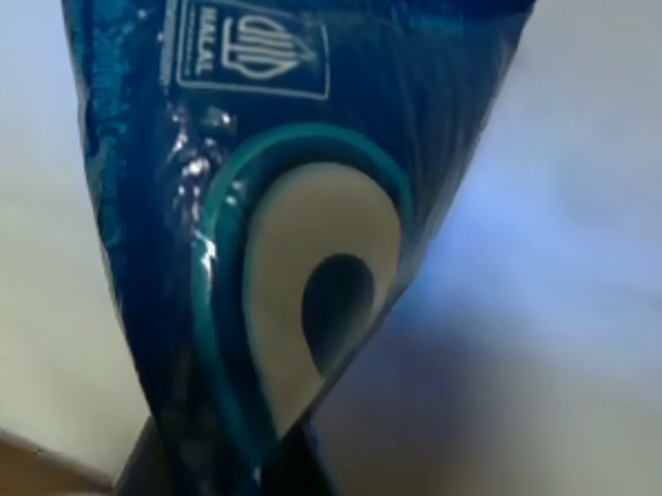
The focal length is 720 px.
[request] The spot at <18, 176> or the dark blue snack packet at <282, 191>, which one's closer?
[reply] The dark blue snack packet at <282, 191> is nearer the lens.
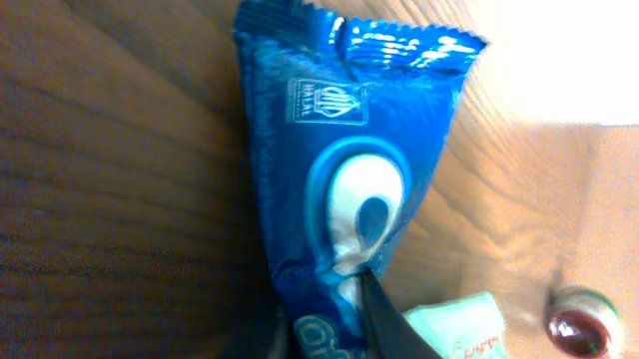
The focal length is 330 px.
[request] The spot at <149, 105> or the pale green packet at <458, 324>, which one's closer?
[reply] The spot at <149, 105> is nearer the lens.
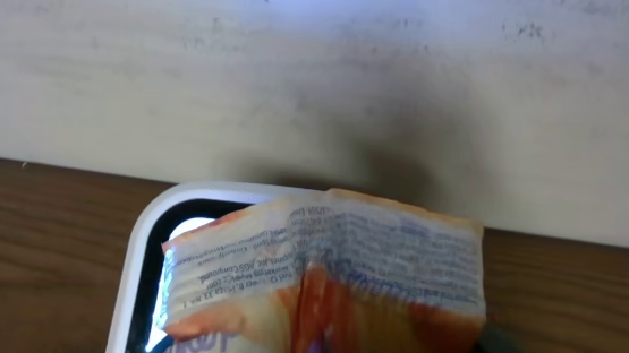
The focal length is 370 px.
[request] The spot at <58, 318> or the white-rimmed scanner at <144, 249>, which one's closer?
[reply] The white-rimmed scanner at <144, 249> is nearer the lens.
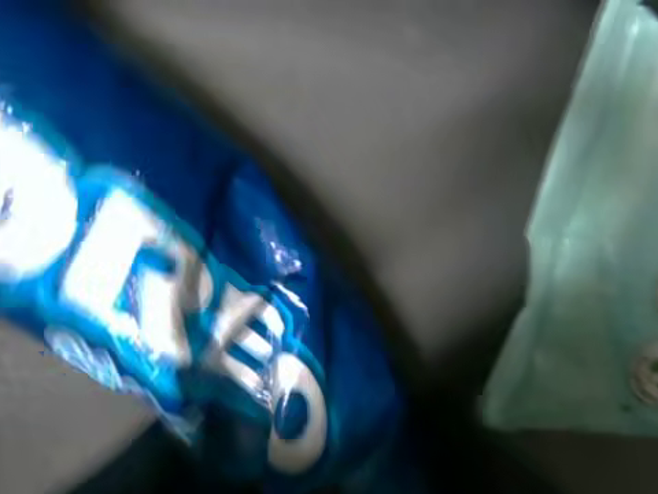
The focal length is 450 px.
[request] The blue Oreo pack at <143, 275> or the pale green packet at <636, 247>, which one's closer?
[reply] The blue Oreo pack is nearer the lens.
